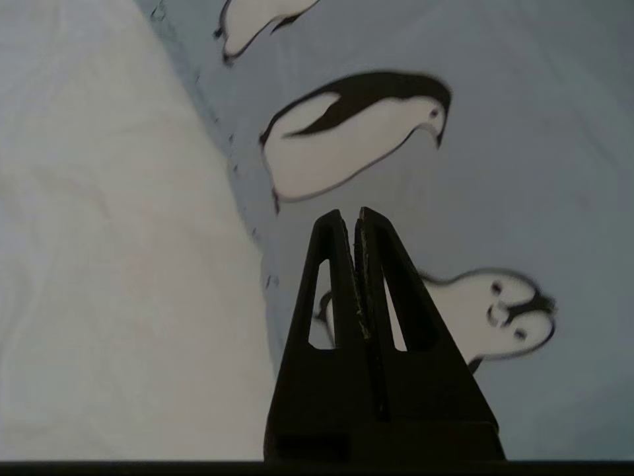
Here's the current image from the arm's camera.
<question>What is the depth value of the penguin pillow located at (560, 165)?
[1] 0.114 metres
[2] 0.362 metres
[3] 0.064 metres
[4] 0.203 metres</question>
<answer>[4]</answer>
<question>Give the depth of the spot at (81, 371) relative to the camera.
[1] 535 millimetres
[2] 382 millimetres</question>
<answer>[2]</answer>
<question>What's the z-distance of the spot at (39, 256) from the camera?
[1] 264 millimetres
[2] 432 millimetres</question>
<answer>[2]</answer>
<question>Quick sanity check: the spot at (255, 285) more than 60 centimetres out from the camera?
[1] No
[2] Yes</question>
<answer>[1]</answer>
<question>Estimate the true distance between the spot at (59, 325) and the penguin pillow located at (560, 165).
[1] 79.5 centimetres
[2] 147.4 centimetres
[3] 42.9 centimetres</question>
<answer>[3]</answer>
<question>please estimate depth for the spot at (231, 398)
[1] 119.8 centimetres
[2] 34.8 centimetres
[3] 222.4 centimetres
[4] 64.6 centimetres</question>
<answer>[2]</answer>
